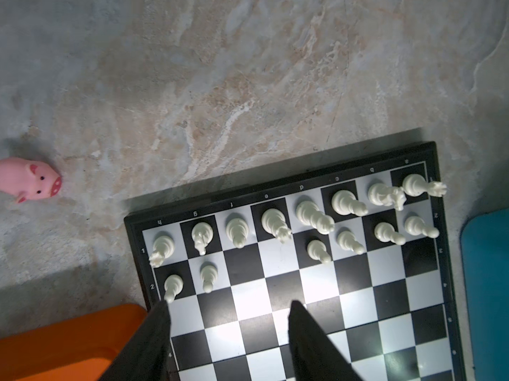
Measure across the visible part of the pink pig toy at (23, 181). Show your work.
Physical size ≈ 3.2 cm
Edge pixels: (19, 158), (26, 199)
Size in the image = sqrt((26 - 19)^2 + (199 - 158)^2) = 42 px
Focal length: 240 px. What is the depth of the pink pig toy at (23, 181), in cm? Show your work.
Depth = focal length * physical size / size in the image = 240 * 3.2 / 42 = 18.3 cm
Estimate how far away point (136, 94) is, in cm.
21.4
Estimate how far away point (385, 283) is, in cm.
21.9
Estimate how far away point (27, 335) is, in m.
0.22
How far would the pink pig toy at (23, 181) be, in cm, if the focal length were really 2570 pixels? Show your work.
Depth = focal length * physical size / size in the image = 2570 * 3.2 / 42 = 195.8 cm
